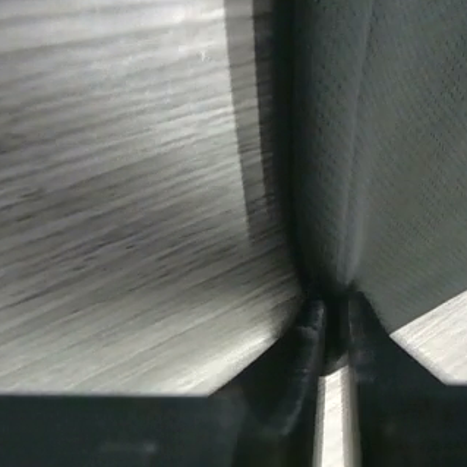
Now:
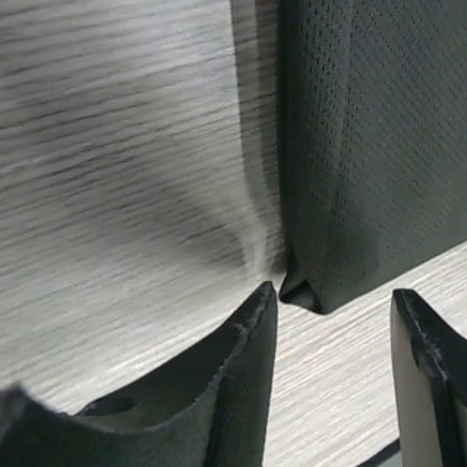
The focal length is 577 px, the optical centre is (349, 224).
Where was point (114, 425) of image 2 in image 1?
on the gripper
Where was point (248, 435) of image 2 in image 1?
on the gripper
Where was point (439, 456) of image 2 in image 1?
on the gripper
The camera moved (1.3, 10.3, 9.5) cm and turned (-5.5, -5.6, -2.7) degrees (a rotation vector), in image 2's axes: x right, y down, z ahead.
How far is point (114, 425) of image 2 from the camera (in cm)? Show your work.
Same point in image 1: it moves with the camera, so can't triangulate
Depth by eye ≈ 4.1 cm
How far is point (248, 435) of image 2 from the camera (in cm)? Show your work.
Same point in image 1: it moves with the camera, so can't triangulate
Depth by eye ≈ 9.4 cm
